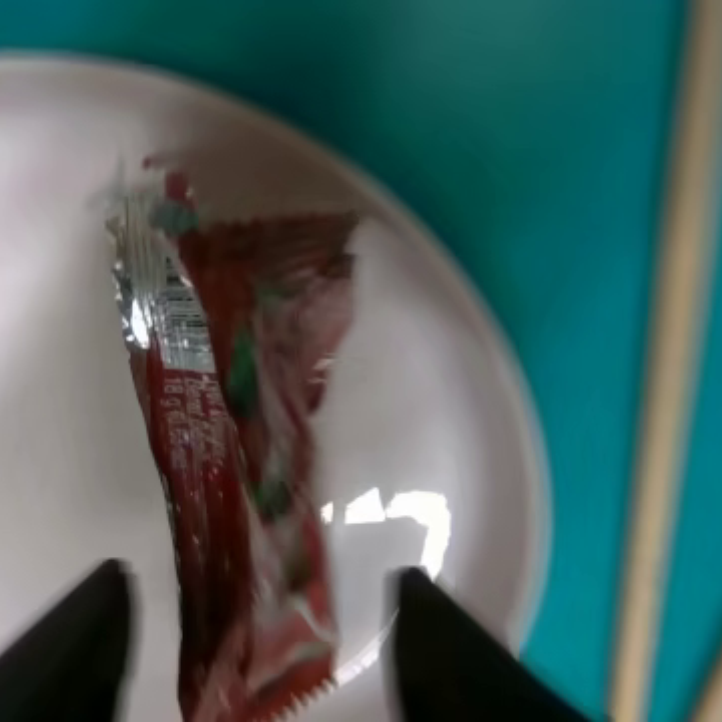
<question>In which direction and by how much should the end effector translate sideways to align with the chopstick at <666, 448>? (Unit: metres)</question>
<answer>Right: 0.091 m.</answer>
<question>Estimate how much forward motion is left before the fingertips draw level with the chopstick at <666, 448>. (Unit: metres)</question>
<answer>0.052 m.</answer>
